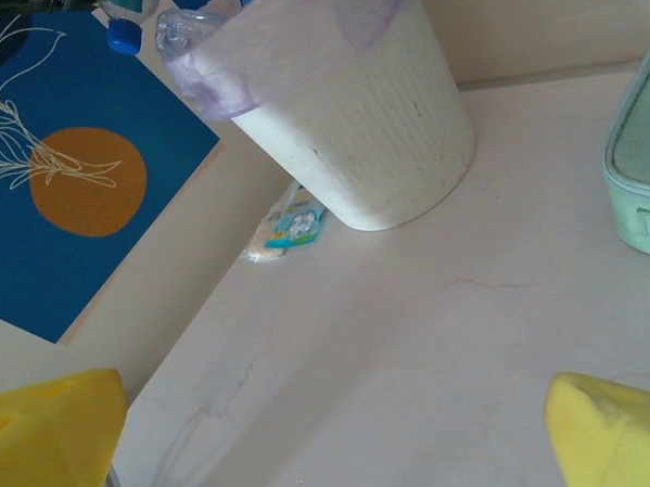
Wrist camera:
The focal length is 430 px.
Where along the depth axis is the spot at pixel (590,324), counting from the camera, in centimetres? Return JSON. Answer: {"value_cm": 33.1}
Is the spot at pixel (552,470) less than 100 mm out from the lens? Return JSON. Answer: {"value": false}
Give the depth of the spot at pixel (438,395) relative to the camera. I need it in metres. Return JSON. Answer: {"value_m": 0.372}
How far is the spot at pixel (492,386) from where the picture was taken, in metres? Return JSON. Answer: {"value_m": 0.349}
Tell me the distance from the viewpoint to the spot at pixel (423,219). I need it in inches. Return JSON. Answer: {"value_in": 20.2}
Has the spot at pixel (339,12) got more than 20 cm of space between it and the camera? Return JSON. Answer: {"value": true}
